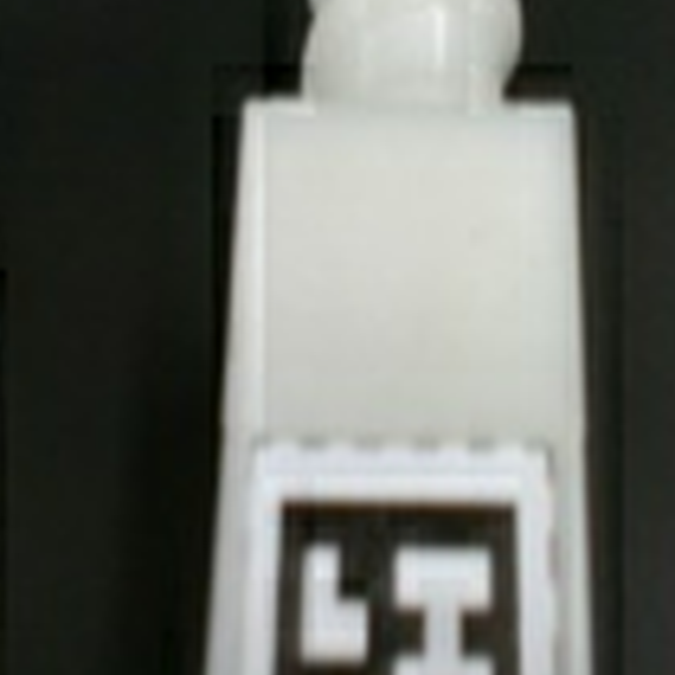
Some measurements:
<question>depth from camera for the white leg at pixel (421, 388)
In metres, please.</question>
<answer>0.084 m</answer>
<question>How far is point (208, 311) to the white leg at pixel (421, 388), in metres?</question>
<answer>0.044 m</answer>
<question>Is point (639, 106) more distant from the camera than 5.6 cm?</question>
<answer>yep</answer>
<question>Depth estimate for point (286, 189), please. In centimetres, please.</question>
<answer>9.0 cm</answer>
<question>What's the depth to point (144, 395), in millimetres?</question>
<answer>120 mm</answer>
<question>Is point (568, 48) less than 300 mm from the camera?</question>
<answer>yep</answer>
